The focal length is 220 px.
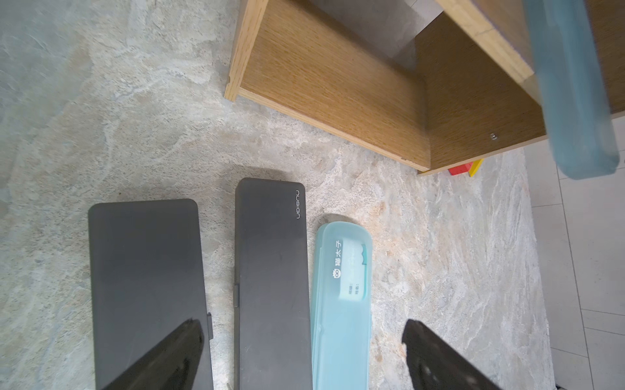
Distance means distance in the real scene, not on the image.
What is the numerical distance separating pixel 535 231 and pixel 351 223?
62.5cm

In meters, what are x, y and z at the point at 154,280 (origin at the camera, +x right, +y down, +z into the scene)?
(-0.108, 0.052, 0.157)

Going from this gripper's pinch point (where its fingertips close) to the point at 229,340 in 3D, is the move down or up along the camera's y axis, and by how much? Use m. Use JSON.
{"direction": "down", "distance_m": 0.064}

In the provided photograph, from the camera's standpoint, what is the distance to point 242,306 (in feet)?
0.607

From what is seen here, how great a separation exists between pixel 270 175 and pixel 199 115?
8.6 centimetres

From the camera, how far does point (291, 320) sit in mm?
203

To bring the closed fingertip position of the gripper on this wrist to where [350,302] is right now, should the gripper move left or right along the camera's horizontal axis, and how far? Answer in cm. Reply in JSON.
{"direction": "right", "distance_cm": 5.1}

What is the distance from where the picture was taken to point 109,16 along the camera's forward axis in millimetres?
187

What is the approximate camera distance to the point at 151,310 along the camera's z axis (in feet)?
0.508

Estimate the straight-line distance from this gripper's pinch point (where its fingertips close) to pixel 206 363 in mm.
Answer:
119

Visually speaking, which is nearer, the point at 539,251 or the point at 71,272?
the point at 71,272

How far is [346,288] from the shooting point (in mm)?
243

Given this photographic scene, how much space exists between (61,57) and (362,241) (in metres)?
0.311

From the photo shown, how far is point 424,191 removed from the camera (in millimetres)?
359

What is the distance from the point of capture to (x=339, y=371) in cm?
22.6

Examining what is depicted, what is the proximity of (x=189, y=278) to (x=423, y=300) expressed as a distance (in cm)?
31.5

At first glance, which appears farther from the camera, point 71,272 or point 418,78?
point 418,78

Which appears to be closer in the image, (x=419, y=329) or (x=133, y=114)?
(x=419, y=329)

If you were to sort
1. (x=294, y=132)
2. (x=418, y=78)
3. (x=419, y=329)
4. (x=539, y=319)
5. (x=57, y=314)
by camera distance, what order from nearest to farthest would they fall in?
(x=419, y=329) < (x=57, y=314) < (x=294, y=132) < (x=418, y=78) < (x=539, y=319)

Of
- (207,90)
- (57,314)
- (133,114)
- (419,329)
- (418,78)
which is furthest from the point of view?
(418,78)

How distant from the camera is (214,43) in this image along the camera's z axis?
0.227 m

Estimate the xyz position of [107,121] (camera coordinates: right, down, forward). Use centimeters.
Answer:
(-15.9, -6.2, 17.6)

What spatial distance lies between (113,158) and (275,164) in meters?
0.138

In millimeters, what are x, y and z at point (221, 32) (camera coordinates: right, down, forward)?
(-88, -171, 232)

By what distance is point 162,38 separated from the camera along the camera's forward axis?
0.204m

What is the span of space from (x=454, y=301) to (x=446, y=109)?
28.5 cm

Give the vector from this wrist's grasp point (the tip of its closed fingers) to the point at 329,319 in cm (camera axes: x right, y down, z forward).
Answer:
(2.6, 6.4, 13.4)
